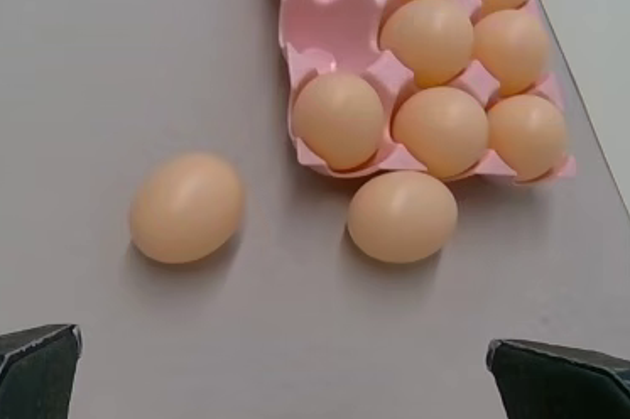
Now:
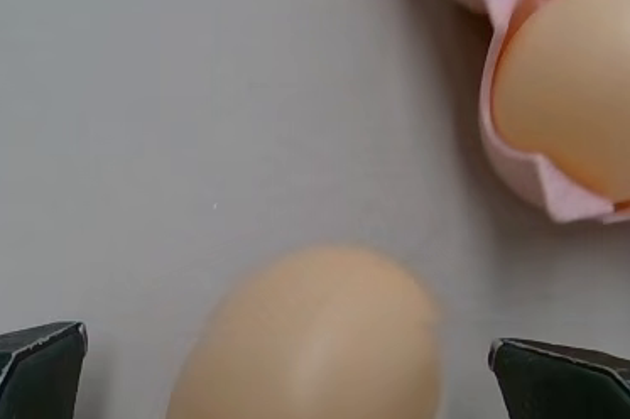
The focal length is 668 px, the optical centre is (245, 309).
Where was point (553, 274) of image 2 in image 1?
[312, 198]
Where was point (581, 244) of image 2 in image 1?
[330, 189]
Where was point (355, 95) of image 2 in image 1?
[243, 110]
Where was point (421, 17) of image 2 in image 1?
[285, 81]
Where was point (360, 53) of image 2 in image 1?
[250, 92]
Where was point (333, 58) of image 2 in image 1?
[237, 92]
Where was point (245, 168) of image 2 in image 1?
[184, 130]
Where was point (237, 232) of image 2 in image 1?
[174, 155]
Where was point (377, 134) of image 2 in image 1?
[248, 128]
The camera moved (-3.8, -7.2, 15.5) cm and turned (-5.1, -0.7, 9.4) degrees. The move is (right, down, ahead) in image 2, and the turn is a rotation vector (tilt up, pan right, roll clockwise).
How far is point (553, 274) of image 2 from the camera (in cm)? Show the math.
Same point in image 1: (312, 198)
Lens distortion: small
Without the rotation = (312, 198) rotated by (5.1, 0.7, -9.4) degrees = (297, 125)
Disparity in x = 297 - 553 = -256 px
Pixels from centre = 297 - 245 = 52 px
Depth = (focal length * move right - pixels from centre * move ahead) / disparity = (668 * (-3.8) - 52 * 15.5) / (-256) = (-2538.4 - 806) / (-256) = -3344.4 / (-256) = 13.1 cm
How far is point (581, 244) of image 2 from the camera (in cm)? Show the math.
Same point in image 1: (330, 189)
Lens distortion: small
Without the rotation = (330, 189) rotated by (5.1, 0.7, -9.4) degrees = (314, 113)
Disparity in x = 314 - 581 = -267 px
Pixels from centre = 314 - 245 = 69 px
Depth = (focal length * move right - pixels from centre * move ahead) / disparity = (668 * (-3.8) - 69 * 15.5) / (-267) = (-2538.4 - 1069.5) / (-267) = -3607.9 / (-267) = 13.5 cm
